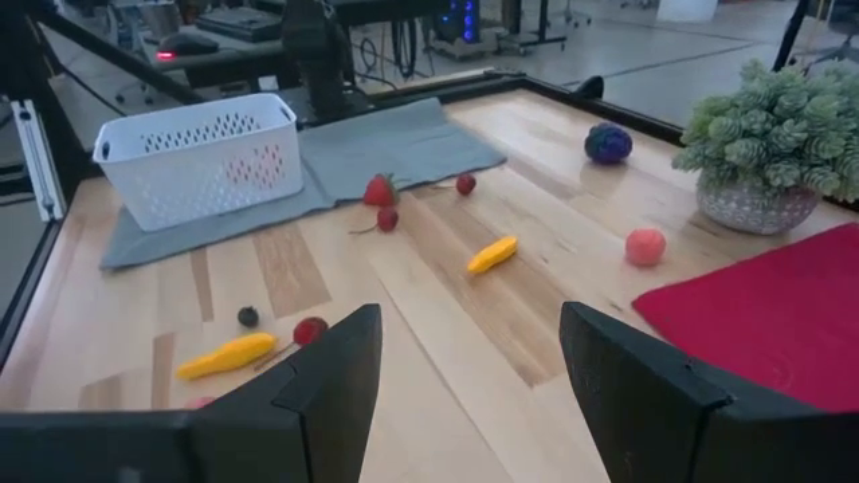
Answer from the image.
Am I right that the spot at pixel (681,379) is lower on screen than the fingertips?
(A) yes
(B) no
A
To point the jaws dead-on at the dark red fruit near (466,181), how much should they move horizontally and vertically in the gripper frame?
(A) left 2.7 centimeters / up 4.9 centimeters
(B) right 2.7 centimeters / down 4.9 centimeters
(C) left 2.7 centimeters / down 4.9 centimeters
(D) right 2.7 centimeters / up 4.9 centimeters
B
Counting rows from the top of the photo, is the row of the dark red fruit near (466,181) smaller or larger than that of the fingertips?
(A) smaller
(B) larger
A
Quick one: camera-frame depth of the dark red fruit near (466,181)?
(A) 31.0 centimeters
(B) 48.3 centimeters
B
